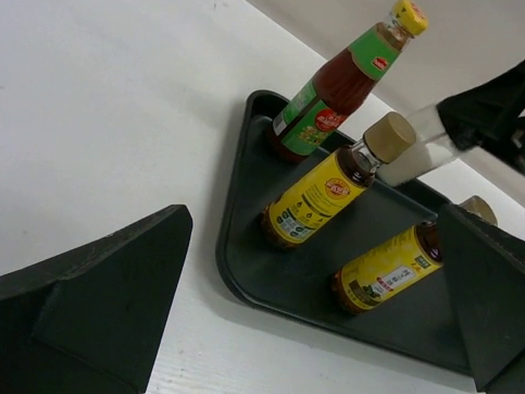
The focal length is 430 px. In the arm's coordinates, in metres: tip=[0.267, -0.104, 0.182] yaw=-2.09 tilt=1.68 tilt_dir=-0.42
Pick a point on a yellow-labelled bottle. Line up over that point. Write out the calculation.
Yellow-labelled bottle: pixel (308, 205)
Going straight down, the gripper lands at: (122, 369)
Gap right in the image ≈ 0.076 m
Gap up in the image ≈ 0.124 m
Image right, in the arm's axes = (cos(yaw), sin(yaw)) = (cos(-2.09), sin(-2.09)) = (-0.496, -0.868)
Image up, in the arm's axes = (-sin(yaw), cos(yaw)) = (0.868, -0.496)
Move = gap right × image right + gap up × image up = 0.076 × (-0.496, -0.868) + 0.124 × (0.868, -0.496) = (0.070, -0.127) m
New position = tip + move = (0.267, -0.104) + (0.070, -0.127) = (0.337, -0.231) m
Length of the move = √(0.070² + (-0.127)²) = 0.145 m
Lined up before moving (within 0.02 m)? 0.145 ≥ 0.02, so no
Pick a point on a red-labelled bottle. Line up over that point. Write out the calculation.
Red-labelled bottle: pixel (339, 87)
Going straight down, the gripper lands at: (122, 369)
Gap right in the image ≈ 0.069 m
Gap up in the image ≈ 0.227 m
Image right, in the arm's axes = (cos(yaw), sin(yaw)) = (cos(-2.09), sin(-2.09)) = (-0.496, -0.868)
Image up, in the arm's axes = (-sin(yaw), cos(yaw)) = (0.868, -0.496)
Move = gap right × image right + gap up × image up = 0.069 × (-0.496, -0.868) + 0.227 × (0.868, -0.496) = (0.163, -0.172) m
New position = tip + move = (0.267, -0.104) + (0.163, -0.172) = (0.430, -0.276) m
Length of the move = √(0.163² + (-0.172)²) = 0.237 m
Lined up before moving (within 0.02 m)? 0.237 ≥ 0.02, so no
